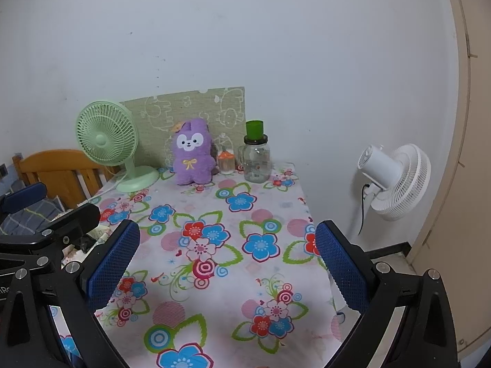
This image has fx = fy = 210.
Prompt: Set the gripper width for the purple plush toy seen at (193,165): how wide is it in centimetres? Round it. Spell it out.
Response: Thirteen centimetres

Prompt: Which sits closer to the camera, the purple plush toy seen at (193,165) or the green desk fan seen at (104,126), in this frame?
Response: The green desk fan

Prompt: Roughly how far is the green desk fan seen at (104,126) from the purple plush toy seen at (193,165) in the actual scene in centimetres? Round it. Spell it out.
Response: Thirty centimetres

